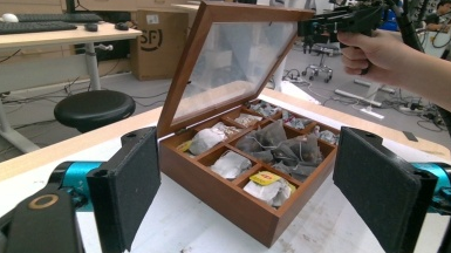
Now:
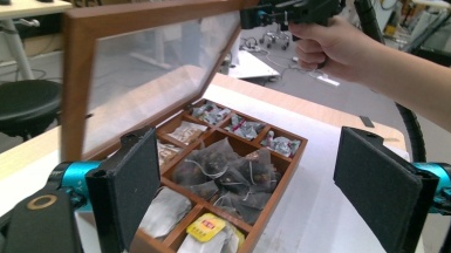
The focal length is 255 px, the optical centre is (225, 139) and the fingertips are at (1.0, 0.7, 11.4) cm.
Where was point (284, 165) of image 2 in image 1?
[328, 150]
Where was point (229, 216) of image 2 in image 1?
[282, 174]
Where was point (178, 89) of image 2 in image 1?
[239, 91]
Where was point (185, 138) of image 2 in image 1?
[245, 123]
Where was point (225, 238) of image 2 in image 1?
[280, 186]
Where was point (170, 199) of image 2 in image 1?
[236, 158]
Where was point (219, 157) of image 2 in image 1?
[274, 136]
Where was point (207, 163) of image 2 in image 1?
[264, 138]
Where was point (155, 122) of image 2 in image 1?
[221, 110]
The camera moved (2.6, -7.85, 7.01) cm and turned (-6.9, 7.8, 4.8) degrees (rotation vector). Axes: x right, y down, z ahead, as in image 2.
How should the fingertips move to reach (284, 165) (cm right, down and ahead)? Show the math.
Same point in image 1: (328, 150)
Lens distortion: small
Corrected for the turn = (328, 150) rotated by (6.9, -7.8, -4.8) degrees = (289, 113)
Shift in y = 113 - 165 = -52 px
Pixels from centre = 113 - 139 = -26 px
Depth = (focal length * move down - pixels from centre * move ahead) / shift = (255 * (-7.85) - (-26) * 7.01) / (-52) = (-2001.75 - (-182.26)) / (-52) = -1819.49 / (-52) = 35.0 cm
Right of the camera = (x - centre x) * depth / focal length = (284 - 225) * 35.0 / 255 = 8.1 cm
Down from the camera = (y - centre y) * depth / focal length = (165 - 139) * 35.0 / 255 = 3.6 cm
Offset = (right, down, depth) - fingertips = (8.1, 3.6, 35.0) - (1.0, 0.7, 11.4) = (7.1, 2.9, 23.6) cm
Between the fingers? no
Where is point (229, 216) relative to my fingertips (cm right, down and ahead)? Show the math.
Same point in image 1: (282, 174)
Lens distortion: small
Corrected for the turn = (282, 174) rotated by (6.9, -7.8, -4.8) degrees = (247, 139)
Shift in y = 139 - 216 = -77 px
Pixels from centre = 139 - 139 = 0 px
Depth = (focal length * move down - pixels from centre * move ahead) / shift = (255 * (-7.85) - 0 * 7.01) / (-77) = (-2001.75 - 0) / (-77) = -2001.75 / (-77) = 26.0 cm
Right of the camera = (x - centre x) * depth / focal length = (229 - 225) * 26.0 / 255 = 0.4 cm
Down from the camera = (y - centre y) * depth / focal length = (216 - 139) * 26.0 / 255 = 7.9 cm
Offset = (right, down, depth) - fingertips = (0.4, 7.9, 26.0) - (1.0, 0.7, 11.4) = (-0.6, 7.2, 14.6) cm
Between the fingers? no
